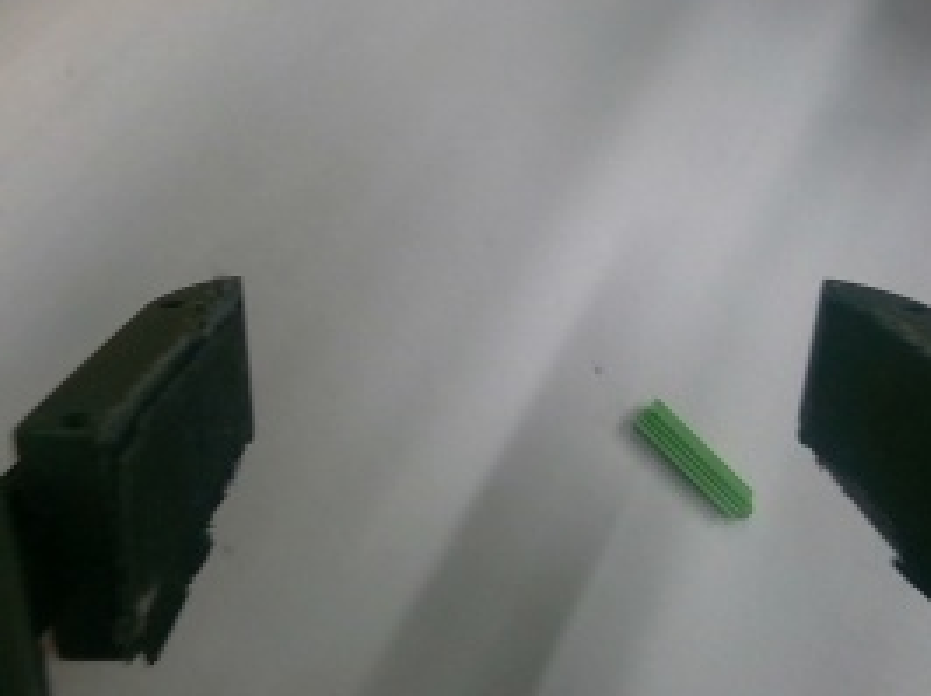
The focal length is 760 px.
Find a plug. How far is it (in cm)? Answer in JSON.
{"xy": [691, 463], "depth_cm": 14.0}
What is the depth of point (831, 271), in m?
0.165
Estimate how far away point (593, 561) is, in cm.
13.4
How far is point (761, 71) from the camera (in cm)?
18.6
